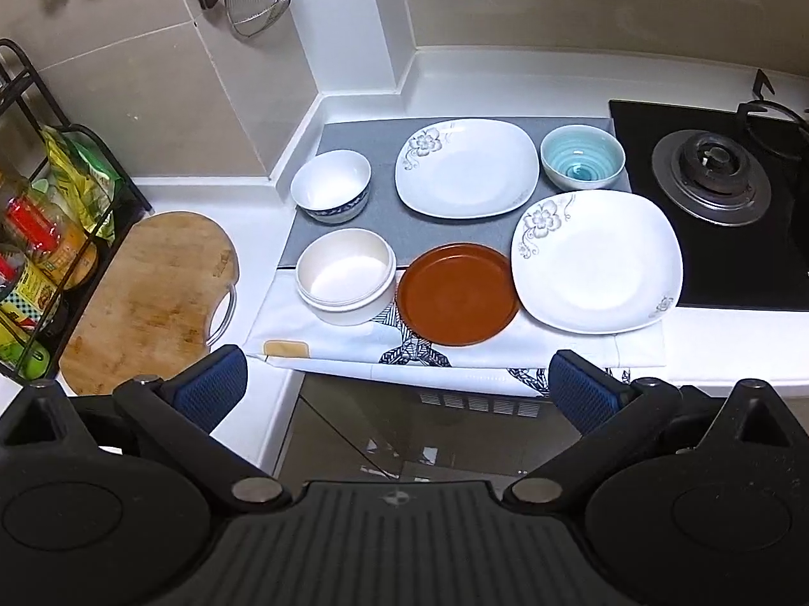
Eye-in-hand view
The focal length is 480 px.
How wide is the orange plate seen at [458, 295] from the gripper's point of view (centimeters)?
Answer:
13 centimeters
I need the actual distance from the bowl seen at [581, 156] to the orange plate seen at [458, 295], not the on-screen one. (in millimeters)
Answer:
292 millimeters
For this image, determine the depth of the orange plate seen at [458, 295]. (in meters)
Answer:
0.54 meters
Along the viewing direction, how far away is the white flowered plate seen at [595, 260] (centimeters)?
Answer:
53 centimeters
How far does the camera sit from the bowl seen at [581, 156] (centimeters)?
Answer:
64 centimeters
